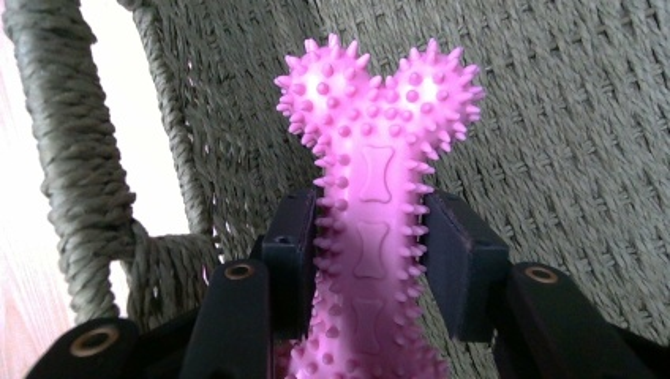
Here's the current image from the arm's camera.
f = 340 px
**Tell me how far into the scene the point at (86,147) sits, measured from the camera.**
Roughly 2.8 inches from the viewpoint.

**How far back from the lens is the point at (337,291)?**
About 3.1 inches.

**How far is the pink spiky bone toy located at (380,182) from me, looking through this camera?**
Maybe 3.1 inches.

**quick check: the point at (161,285) or the point at (563,35) closer to cam?**
Looks like the point at (161,285).

**What's the camera depth reading for the point at (620,18)?**
Roughly 6.1 inches from the viewpoint.

**What distance separates the point at (288,346) from the camera?**
3.3 inches, roughly.

**How far does the point at (144,324) lie from the point of view of this shot?**
Looks like 2.5 inches.

